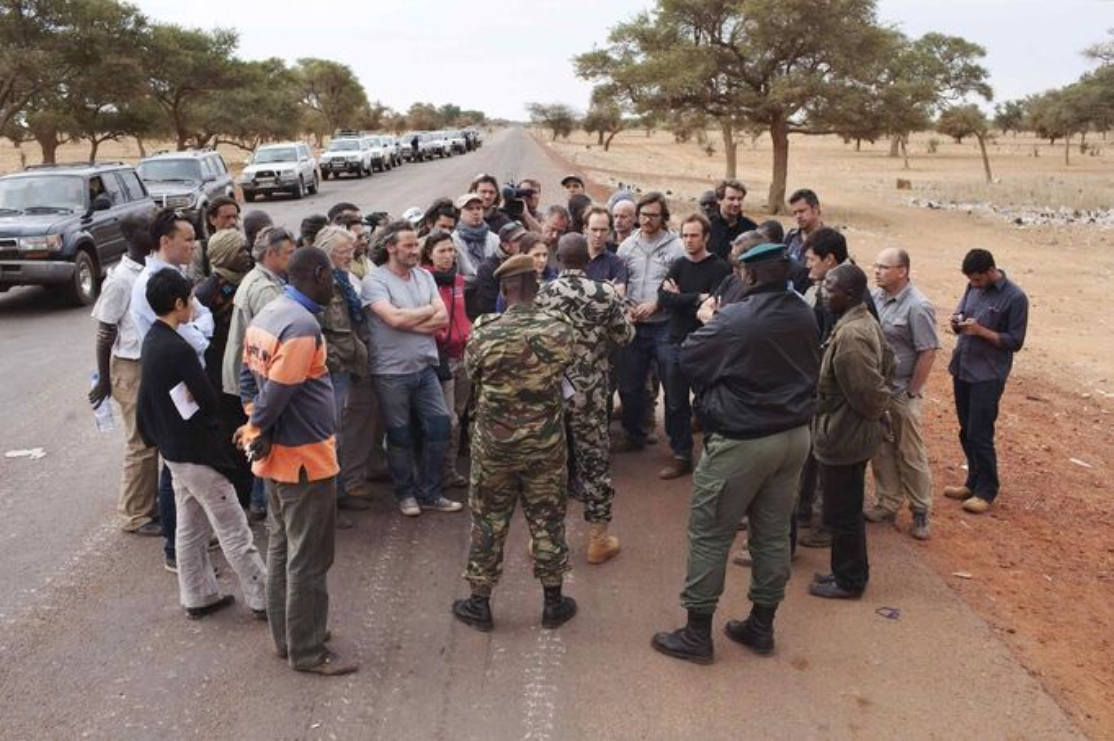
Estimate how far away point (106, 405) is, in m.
5.008
